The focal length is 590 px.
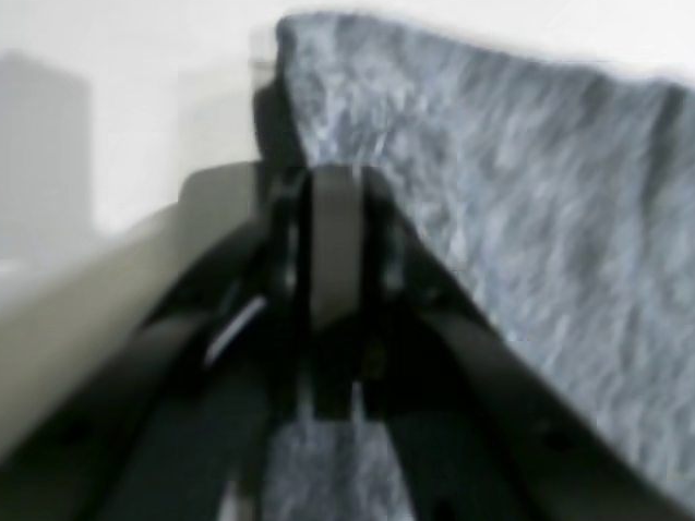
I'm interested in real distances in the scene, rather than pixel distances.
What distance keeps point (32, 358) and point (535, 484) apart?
0.10m

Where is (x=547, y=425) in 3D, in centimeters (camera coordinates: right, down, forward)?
(2.2, 1.8, 6.6)

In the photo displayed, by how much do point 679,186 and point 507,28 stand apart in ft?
0.18

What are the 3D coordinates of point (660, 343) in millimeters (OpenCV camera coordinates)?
(69, 18, 133)

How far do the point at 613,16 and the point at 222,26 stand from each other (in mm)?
97

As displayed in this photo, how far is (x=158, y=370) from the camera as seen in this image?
0.235 feet

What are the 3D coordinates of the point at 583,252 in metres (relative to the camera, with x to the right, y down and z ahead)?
(0.052, -0.002, 0.133)

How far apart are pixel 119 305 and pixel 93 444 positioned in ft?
0.20

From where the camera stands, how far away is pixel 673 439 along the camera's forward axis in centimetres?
13.4

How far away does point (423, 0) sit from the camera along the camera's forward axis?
0.14 metres

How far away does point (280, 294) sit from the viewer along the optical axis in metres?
0.09

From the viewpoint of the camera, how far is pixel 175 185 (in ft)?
0.40

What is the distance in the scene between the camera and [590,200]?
13.6 cm

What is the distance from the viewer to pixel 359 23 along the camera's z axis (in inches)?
4.96

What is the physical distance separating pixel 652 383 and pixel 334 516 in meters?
0.07

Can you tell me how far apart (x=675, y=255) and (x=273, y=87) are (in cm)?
9.9

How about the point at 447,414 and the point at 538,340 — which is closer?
the point at 447,414

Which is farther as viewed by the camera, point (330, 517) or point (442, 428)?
point (330, 517)

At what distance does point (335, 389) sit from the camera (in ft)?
0.33

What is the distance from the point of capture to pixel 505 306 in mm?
127
